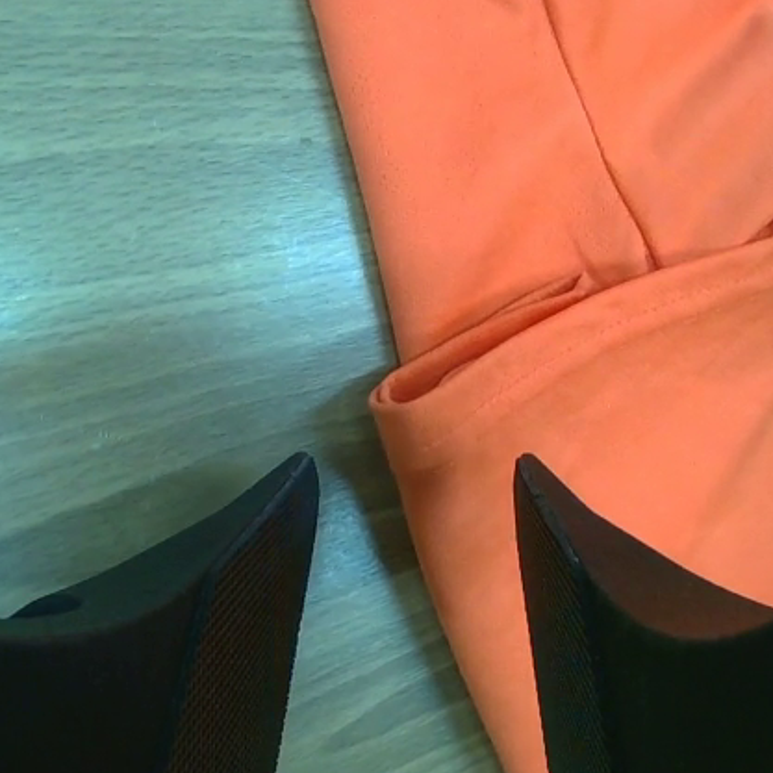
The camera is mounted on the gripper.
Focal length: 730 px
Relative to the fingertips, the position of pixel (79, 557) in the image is lower.
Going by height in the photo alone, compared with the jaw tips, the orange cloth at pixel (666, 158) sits higher.
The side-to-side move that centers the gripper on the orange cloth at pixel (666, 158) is 7.0 cm right.
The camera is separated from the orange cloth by 20.6 cm.
